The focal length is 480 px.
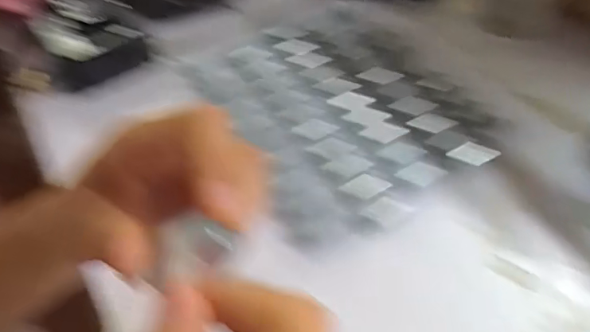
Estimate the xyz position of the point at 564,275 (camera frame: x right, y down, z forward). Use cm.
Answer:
(18.1, 7.4, 31.6)

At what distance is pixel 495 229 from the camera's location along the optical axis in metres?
0.336

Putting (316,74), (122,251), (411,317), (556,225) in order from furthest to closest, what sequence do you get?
(316,74) > (556,225) > (411,317) > (122,251)

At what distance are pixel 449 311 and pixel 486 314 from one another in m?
0.023

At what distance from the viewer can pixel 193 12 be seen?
0.513 metres

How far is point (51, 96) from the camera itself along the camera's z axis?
437 mm

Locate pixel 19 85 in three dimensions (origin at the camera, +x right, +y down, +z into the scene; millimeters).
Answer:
(-234, -70, 436)

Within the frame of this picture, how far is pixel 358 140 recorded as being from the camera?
1.283 ft

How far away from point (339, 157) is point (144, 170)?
0.213 metres

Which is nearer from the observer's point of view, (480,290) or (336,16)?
(480,290)

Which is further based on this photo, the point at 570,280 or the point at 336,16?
the point at 336,16

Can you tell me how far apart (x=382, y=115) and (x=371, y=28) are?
0.132 meters

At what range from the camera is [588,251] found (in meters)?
0.324

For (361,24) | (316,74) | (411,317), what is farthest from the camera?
(361,24)

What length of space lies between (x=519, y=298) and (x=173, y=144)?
0.247 meters

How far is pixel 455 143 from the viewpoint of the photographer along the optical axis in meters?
0.382

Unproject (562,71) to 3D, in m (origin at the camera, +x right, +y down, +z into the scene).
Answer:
(0.253, -0.089, 0.429)

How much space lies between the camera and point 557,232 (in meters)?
0.335

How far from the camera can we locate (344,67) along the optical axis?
1.472ft

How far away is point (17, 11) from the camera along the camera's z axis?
48.1cm

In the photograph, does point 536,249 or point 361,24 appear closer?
point 536,249

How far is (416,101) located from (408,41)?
8.7 centimetres

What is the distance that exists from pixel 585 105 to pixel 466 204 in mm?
163
